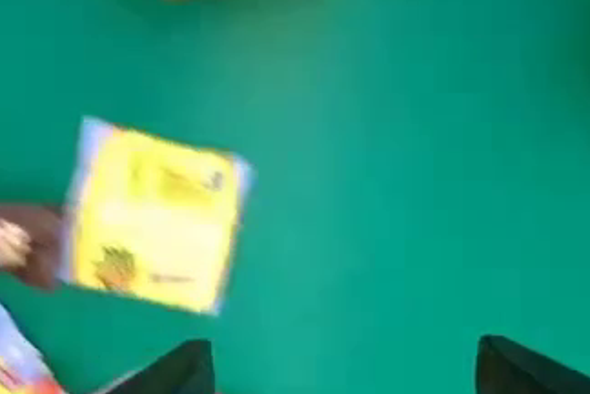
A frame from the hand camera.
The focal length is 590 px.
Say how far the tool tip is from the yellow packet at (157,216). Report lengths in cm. About 19.7 cm from the yellow packet at (157,216).
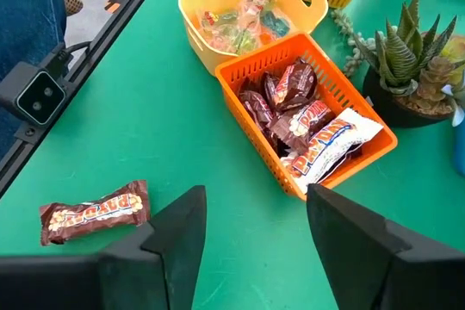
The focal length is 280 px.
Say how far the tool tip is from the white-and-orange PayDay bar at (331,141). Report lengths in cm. About 17.2 cm from the white-and-orange PayDay bar at (331,141).
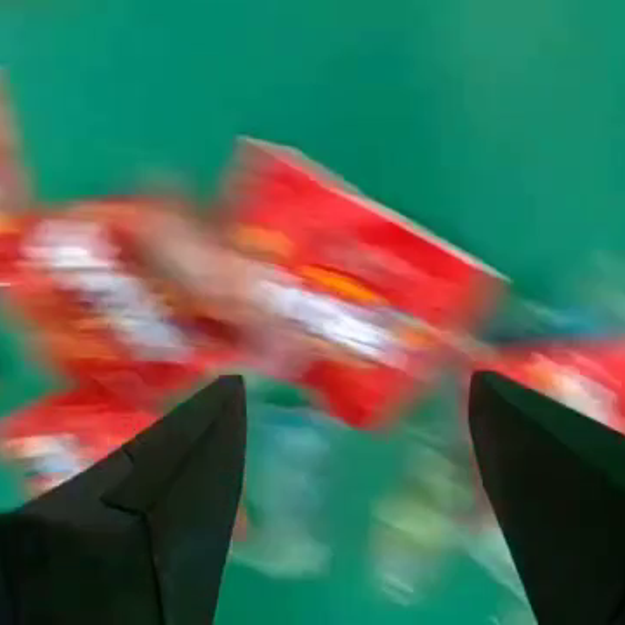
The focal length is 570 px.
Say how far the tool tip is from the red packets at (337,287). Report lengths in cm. About 7.6 cm from the red packets at (337,287).
